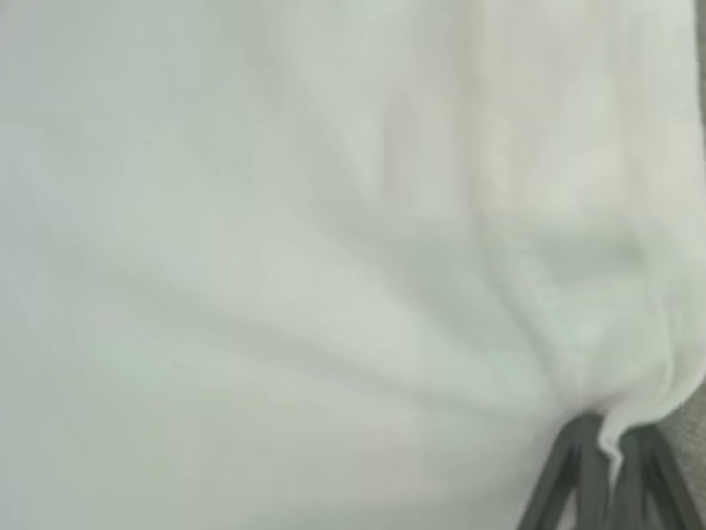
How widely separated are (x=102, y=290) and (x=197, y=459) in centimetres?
2.4

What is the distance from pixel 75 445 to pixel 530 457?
0.200 feet

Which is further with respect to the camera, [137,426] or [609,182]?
[137,426]

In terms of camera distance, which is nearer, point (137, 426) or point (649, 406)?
point (649, 406)

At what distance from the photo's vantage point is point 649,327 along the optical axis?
0.276 ft

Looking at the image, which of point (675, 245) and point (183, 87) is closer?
point (675, 245)

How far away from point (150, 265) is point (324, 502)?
3.7 cm

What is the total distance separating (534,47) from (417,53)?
1.4cm

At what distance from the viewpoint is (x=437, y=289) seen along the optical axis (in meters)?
0.093

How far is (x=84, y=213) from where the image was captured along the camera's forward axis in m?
0.108

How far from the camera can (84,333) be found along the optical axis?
11.0 cm

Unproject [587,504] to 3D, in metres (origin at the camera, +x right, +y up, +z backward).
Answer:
(0.024, -0.025, -0.075)

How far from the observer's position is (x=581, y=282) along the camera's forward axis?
0.086m

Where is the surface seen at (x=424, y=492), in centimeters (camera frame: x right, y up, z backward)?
(0.9, -2.9, -9.6)

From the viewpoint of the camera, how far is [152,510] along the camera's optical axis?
4.33 inches

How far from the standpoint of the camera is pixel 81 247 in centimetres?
10.9

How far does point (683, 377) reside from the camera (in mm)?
83

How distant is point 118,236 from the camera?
10.6 centimetres

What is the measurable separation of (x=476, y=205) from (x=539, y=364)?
0.020m

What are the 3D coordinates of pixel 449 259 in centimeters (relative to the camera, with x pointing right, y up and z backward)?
(1.1, 0.1, -9.1)

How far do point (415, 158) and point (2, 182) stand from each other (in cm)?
5.3
